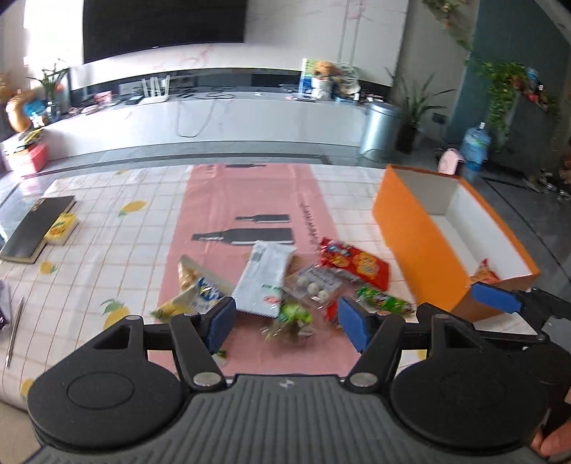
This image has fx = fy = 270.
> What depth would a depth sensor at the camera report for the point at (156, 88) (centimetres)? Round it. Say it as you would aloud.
one hundred fifty-four centimetres
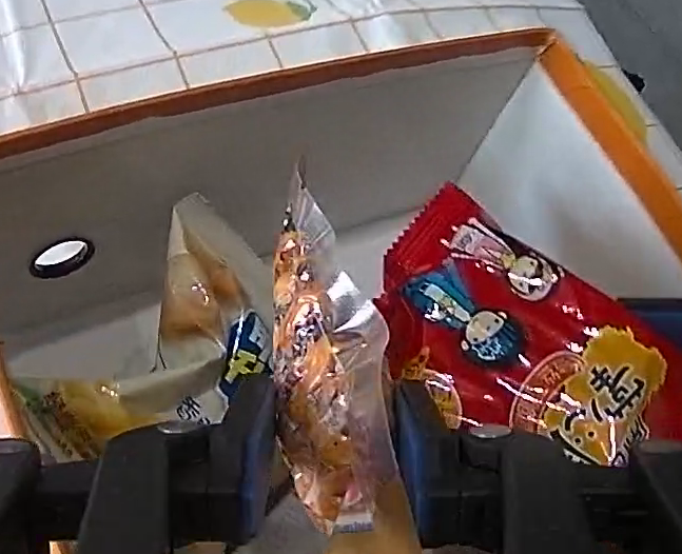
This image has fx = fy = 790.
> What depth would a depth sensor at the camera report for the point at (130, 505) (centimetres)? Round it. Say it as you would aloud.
eight centimetres
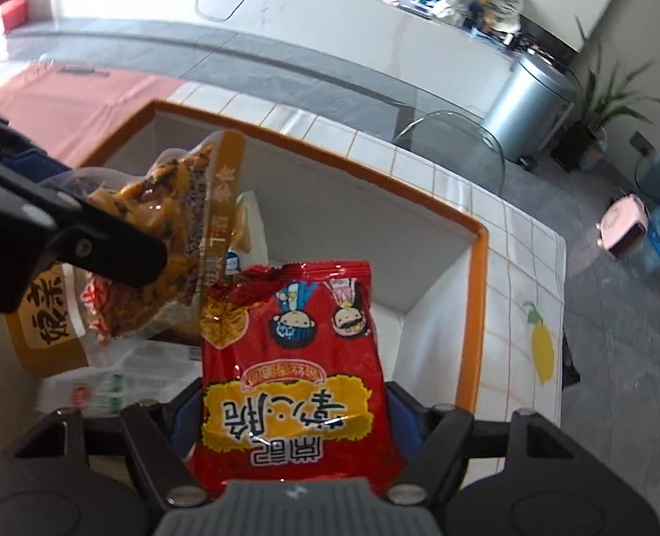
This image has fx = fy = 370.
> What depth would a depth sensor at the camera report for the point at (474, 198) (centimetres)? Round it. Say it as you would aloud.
forty-one centimetres
